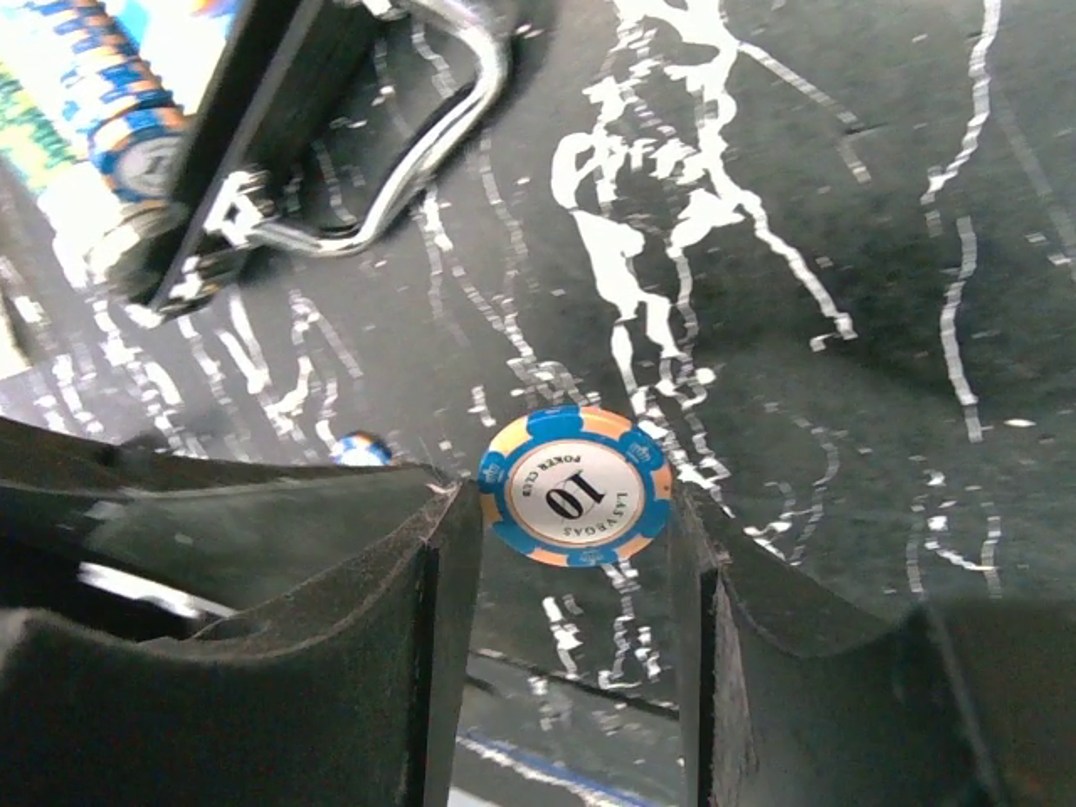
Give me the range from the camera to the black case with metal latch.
approximately 18.9 centimetres

